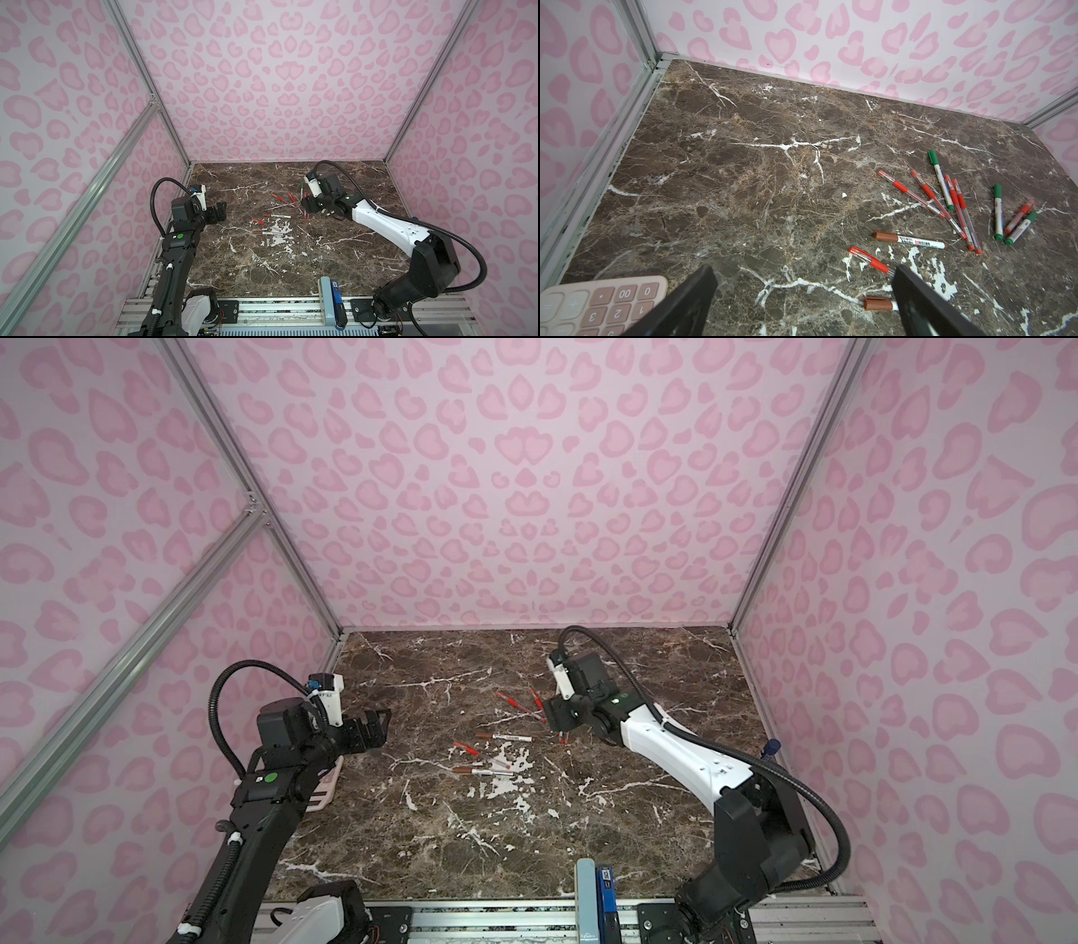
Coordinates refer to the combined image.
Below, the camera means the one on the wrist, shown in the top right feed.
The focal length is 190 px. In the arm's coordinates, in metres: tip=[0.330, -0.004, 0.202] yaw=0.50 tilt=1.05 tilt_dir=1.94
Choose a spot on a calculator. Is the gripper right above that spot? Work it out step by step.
Calculator: at (598, 303)
Where the gripper would land: (767, 290)
Offset right in the image ≈ -0.179 m
Offset up in the image ≈ -0.010 m
Image right, in the arm's axes = (cos(yaw), sin(yaw)) = (cos(0.50), sin(0.50)) = (0.878, 0.479)
Image up, in the arm's axes = (-sin(yaw), cos(yaw)) = (-0.479, 0.878)
Move = offset right × image right + offset up × image up = -0.179 × (0.878, 0.479) + (-0.010) × (-0.479, 0.878) = (-0.152, -0.095) m
New position = tip + move = (0.330, -0.004) + (-0.152, -0.095) = (0.178, -0.099) m
Length of the move = √((-0.152)² + (-0.095)²) = 0.179 m
Lined up (within 0.02 m)? 0.179 ≥ 0.02, so no
